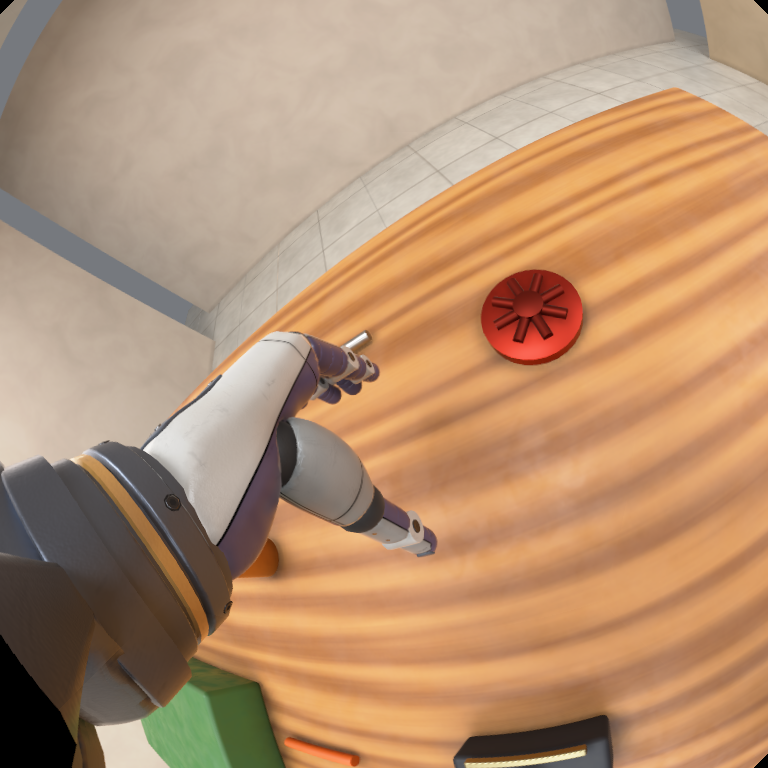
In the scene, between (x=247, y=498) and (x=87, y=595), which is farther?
(x=247, y=498)

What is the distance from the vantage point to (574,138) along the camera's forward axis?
30.5cm

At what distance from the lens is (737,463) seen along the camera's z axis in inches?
4.96

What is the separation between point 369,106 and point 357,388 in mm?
2739

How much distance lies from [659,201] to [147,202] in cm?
326.7

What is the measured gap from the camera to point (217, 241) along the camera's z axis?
2551mm

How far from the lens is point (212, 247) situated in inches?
101.75

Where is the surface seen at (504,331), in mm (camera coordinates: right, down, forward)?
(105, -46, 264)

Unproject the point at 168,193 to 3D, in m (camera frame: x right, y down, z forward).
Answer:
(-1.858, -1.642, 1.986)

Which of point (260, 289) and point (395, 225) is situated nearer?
point (395, 225)

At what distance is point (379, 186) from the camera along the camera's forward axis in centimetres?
214.3

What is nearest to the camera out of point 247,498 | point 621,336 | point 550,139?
point 247,498

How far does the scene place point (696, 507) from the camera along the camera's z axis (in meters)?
0.139

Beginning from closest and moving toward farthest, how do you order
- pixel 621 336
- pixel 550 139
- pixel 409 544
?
1. pixel 409 544
2. pixel 621 336
3. pixel 550 139

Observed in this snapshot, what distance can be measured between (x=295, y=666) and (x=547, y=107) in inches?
115.09

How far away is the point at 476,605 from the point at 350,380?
20.2 centimetres

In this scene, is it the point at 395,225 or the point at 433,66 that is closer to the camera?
the point at 395,225

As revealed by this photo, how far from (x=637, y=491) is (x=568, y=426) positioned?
7.7 cm

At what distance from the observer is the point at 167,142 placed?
1620mm

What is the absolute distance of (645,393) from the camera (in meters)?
0.191

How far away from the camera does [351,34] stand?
1.311 meters

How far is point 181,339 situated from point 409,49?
3.051m

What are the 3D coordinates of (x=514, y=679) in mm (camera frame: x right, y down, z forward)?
(102, 231, 160)
